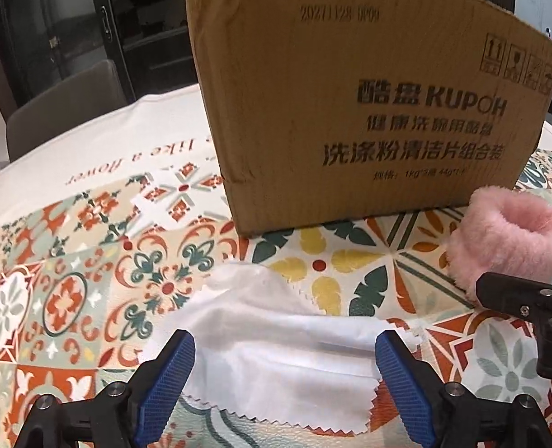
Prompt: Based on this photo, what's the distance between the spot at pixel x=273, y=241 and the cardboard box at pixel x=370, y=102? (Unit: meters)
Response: Roughly 0.099 meters

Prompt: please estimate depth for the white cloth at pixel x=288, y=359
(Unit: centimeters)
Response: Roughly 11.5 centimeters

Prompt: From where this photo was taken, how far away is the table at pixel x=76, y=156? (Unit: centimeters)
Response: Roughly 33.3 centimeters

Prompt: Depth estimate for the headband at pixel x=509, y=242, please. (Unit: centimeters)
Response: Roughly 10.0 centimeters

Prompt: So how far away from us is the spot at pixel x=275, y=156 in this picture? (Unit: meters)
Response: Roughly 0.133 meters

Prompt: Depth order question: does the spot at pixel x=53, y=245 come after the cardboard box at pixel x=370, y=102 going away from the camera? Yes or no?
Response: Yes

